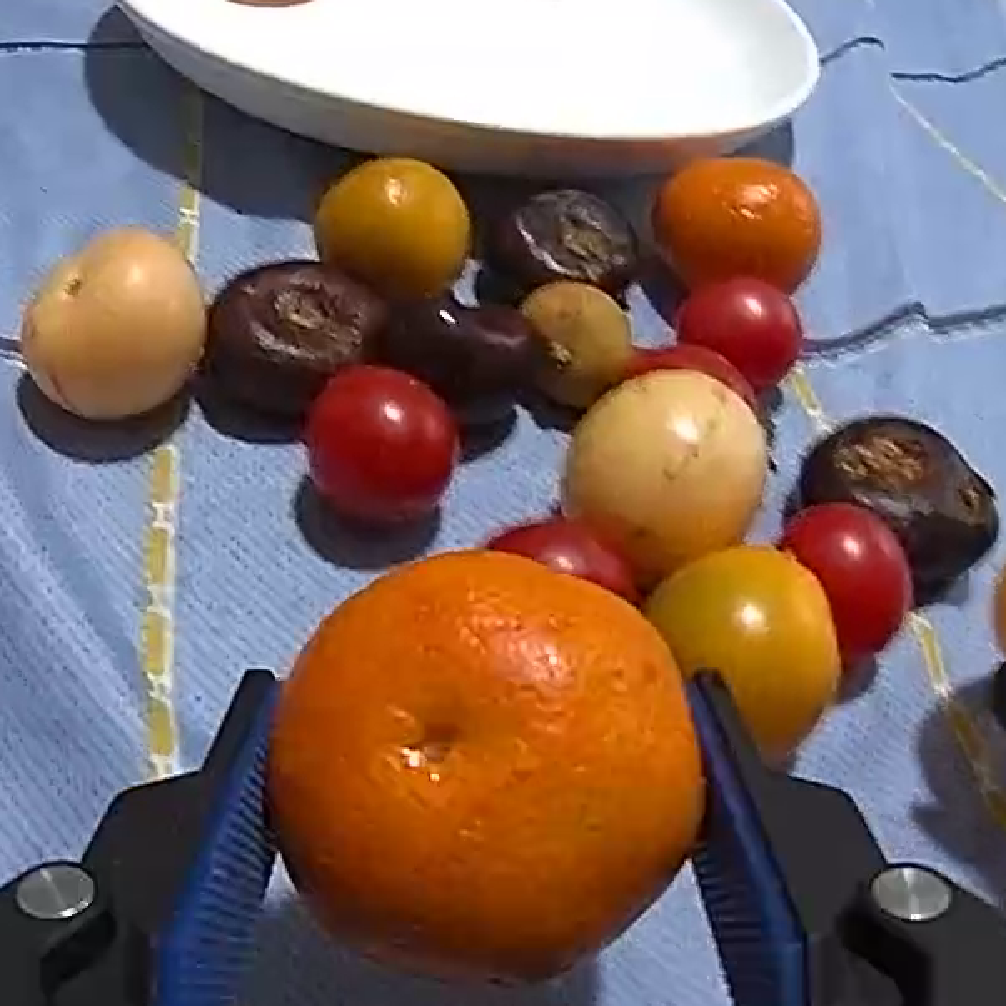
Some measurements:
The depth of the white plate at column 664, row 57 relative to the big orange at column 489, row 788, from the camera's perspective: farther.
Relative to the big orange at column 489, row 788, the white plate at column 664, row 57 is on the right in the image.
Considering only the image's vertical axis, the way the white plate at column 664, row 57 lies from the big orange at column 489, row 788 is up.
